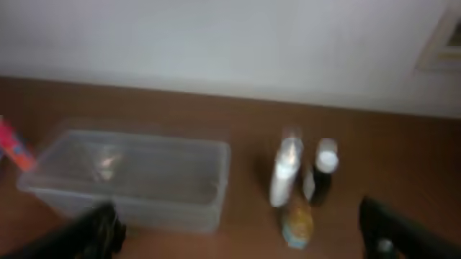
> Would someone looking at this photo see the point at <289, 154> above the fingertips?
Yes.
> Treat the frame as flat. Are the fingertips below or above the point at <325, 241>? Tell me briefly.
The fingertips appear above the point at <325, 241> in the frame.
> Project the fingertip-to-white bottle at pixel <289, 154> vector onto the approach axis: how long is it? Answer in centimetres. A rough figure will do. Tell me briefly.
About 23 centimeters.
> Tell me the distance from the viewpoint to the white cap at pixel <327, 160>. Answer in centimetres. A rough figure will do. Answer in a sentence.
The depth is 37 centimeters.
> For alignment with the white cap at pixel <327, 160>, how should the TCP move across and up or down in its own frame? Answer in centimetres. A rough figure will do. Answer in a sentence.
Aligning the claw with the white cap at pixel <327, 160> in the gripper's own frame takes 15 centimeters to the right and 13 centimeters down.
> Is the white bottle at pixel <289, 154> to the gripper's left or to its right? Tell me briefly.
The white bottle at pixel <289, 154>? right.
